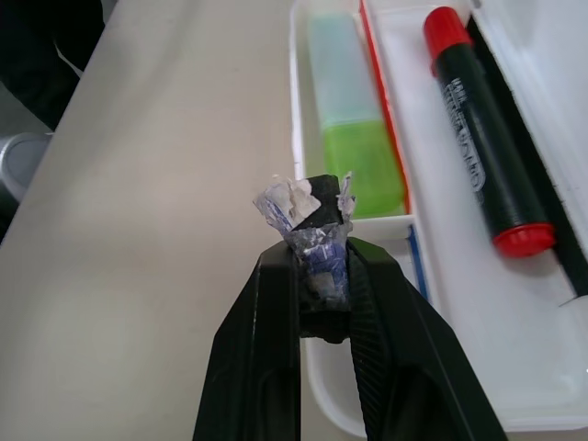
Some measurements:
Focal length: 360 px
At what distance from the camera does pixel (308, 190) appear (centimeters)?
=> 9.3 cm
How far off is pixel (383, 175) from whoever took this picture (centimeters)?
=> 13.8 cm
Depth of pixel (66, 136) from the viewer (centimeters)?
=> 19.1 cm
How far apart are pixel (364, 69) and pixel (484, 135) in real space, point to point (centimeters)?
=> 6.5 cm
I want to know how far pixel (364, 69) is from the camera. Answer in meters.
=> 0.172 m
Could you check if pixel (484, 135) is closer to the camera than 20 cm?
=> Yep
